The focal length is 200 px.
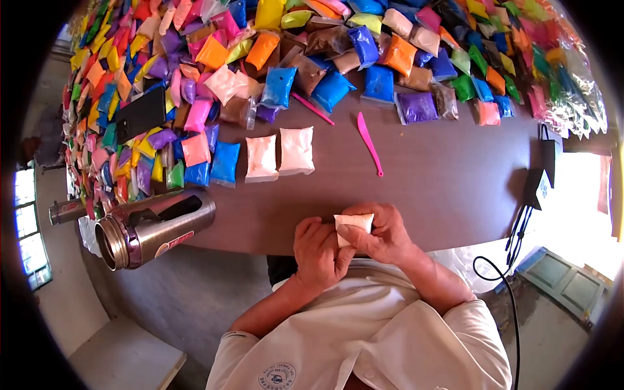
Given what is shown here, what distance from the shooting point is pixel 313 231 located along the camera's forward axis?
0.959 feet

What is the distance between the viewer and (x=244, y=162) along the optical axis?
0.979 feet

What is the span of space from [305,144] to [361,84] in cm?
13.7

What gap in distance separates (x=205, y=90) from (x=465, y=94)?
0.460 meters

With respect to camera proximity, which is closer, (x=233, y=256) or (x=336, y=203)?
(x=336, y=203)

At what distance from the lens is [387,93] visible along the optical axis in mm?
275

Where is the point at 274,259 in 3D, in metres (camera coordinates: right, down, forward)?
(-0.106, 0.150, 0.415)

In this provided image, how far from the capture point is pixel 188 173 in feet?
0.975

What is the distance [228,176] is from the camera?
0.991ft

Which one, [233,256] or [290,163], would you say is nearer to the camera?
[290,163]

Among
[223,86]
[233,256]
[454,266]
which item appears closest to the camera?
[223,86]

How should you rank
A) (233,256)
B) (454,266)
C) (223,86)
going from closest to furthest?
(223,86) < (454,266) < (233,256)

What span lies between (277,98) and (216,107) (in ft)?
0.395

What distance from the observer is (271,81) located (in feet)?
0.832

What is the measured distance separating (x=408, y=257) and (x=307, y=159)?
0.207 metres

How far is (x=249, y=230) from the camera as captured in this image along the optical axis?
321 mm

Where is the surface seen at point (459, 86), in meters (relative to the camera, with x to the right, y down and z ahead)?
(0.250, -0.191, 0.258)

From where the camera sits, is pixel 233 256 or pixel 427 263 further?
pixel 233 256

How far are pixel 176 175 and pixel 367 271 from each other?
1.305 ft

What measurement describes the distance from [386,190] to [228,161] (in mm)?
258

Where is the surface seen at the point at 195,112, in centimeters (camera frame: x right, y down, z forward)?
(-21.6, -13.6, 27.2)

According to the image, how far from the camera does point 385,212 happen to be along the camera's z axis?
9.52 inches

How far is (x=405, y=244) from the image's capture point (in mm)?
256
